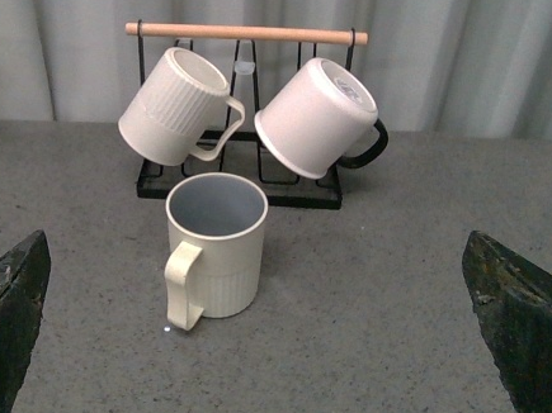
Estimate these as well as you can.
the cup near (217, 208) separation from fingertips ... 36.0 cm
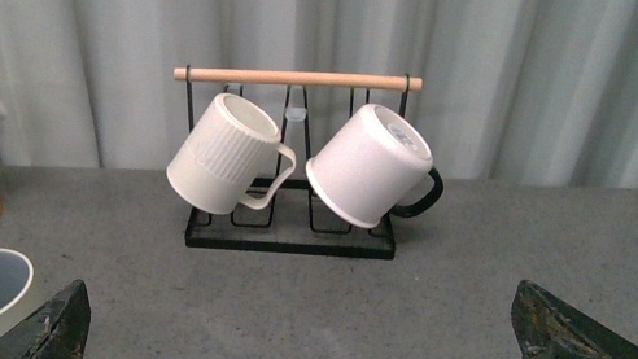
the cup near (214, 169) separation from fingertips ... 39.1 cm
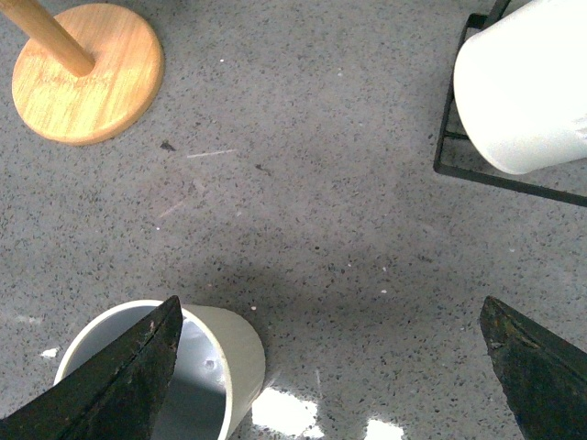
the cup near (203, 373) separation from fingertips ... 17.5 cm
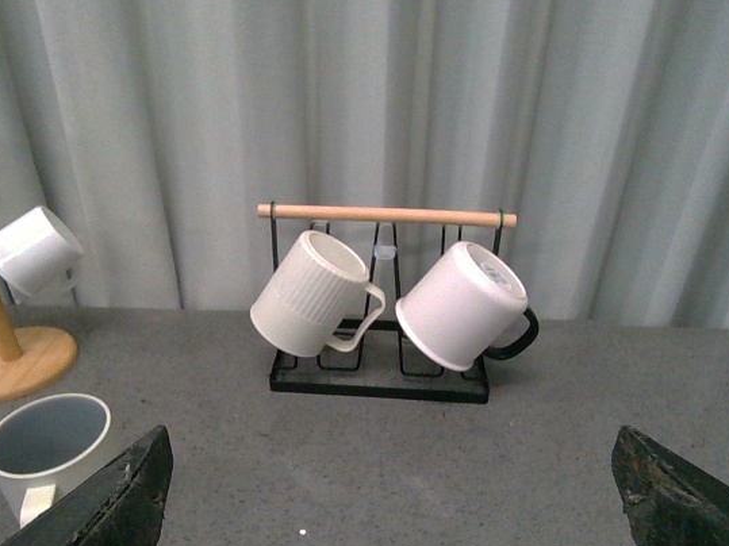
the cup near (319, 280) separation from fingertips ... 37.8 cm
